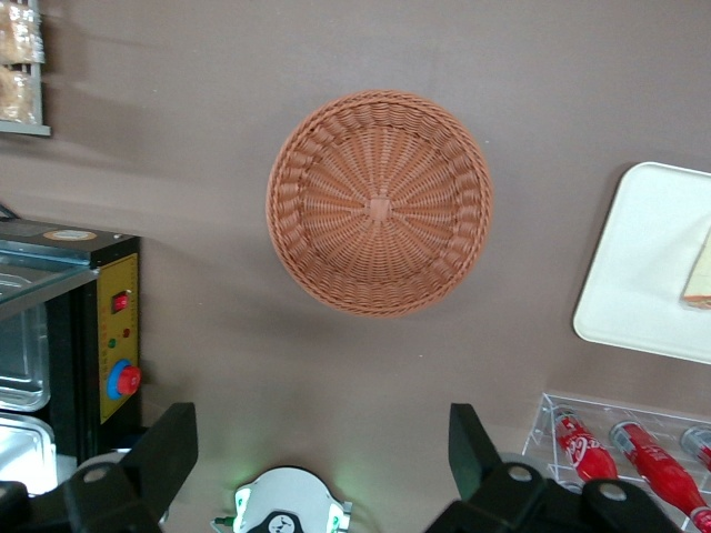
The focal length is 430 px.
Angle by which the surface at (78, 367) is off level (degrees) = 19
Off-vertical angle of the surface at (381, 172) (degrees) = 88
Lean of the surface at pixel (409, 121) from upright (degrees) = 37
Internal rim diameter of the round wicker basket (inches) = 10.8
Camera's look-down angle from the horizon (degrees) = 76
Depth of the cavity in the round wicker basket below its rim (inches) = 1.8
